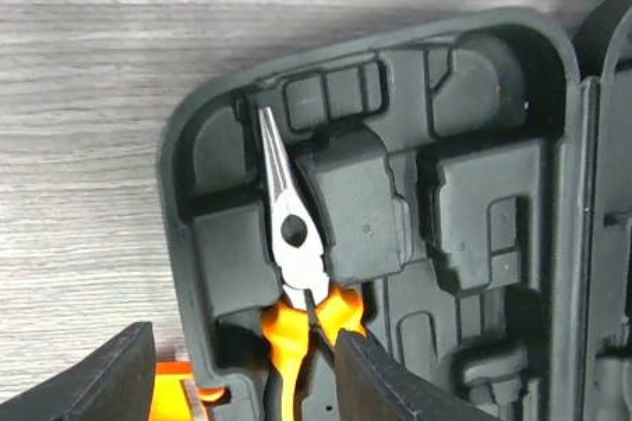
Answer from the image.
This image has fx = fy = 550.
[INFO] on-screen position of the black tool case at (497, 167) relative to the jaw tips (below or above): above
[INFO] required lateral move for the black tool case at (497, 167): right
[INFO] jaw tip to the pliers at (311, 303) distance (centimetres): 6.1
